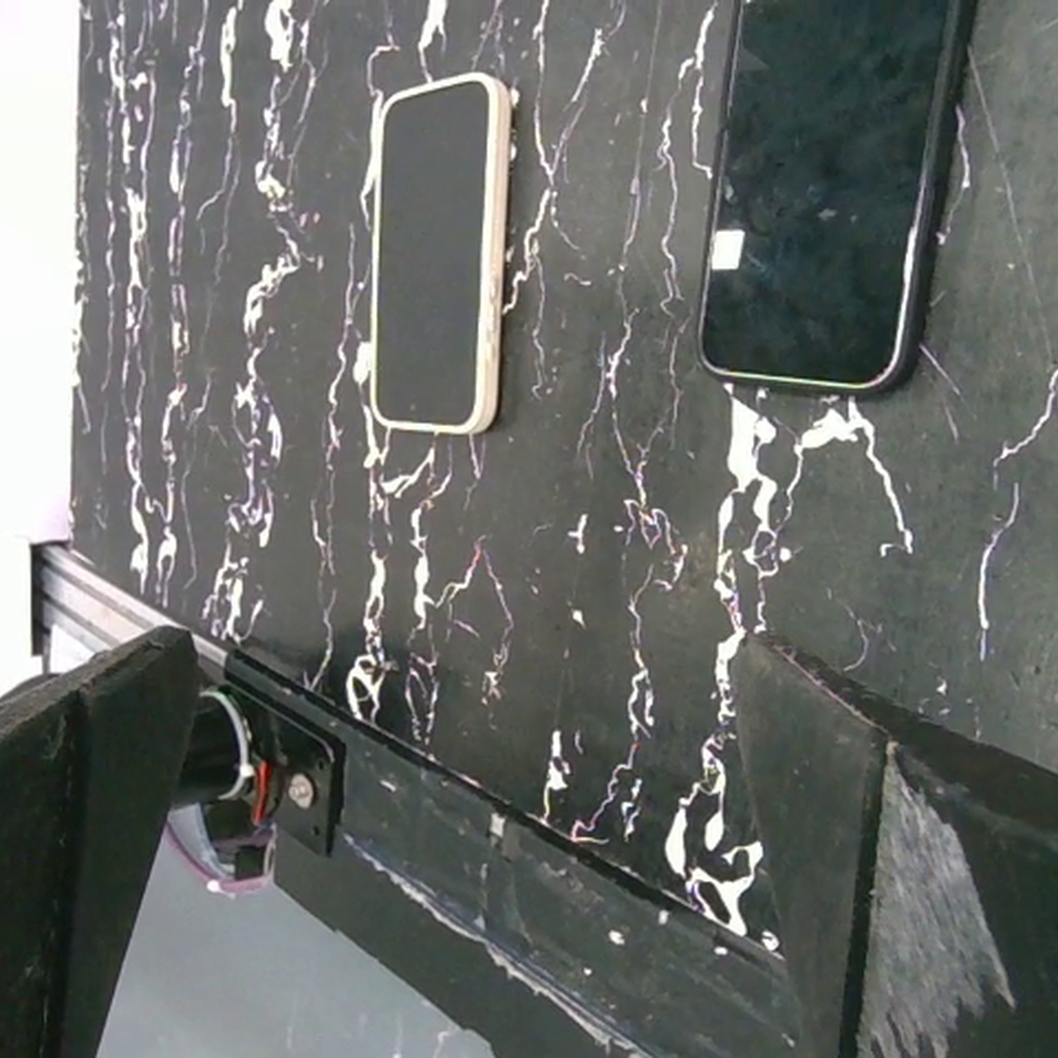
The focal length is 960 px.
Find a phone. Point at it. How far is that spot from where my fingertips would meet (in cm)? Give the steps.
Where the fingertips would meet: pixel (460, 652), depth: about 14.9 cm
Phone: pixel (836, 144), depth: about 29.6 cm
Forward = object depth - fingertip depth = 29.6 - 14.9 = 14.7 cm
Right of the fingertips: about 10.9 cm
Down from the fingertips: about -14.0 cm
Straight-line distance = sqrt(forward^2 + right^2 + down^2) = sqrt(14.7^2 + 10.9^2 + (-14.0)^2) = 23.0 cm
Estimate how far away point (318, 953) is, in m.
0.556
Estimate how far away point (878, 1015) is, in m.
0.094
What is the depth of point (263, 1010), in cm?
60.6
